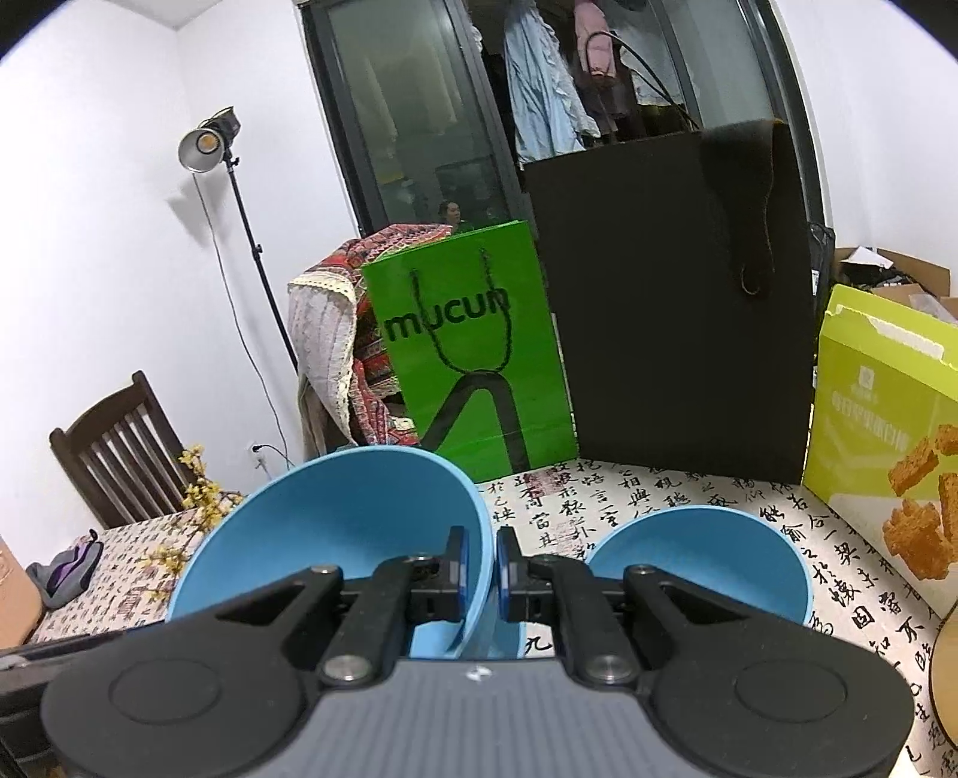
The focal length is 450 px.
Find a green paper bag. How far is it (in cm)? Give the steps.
Position in the image: (464, 317)
Endpoints: (397, 376), (555, 336)
Size in the image = √((555 - 397)² + (376 - 336)²) = 163 px
Physical size ≈ 17.0 cm
Distance from the camera = focal length · physical size / size in the image = 450 · 17.0 / 163 = 46.9 cm
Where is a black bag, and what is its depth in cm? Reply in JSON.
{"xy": [673, 244], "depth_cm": 33.2}
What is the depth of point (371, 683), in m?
0.054
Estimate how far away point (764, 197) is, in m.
0.251
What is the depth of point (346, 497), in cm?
20.4
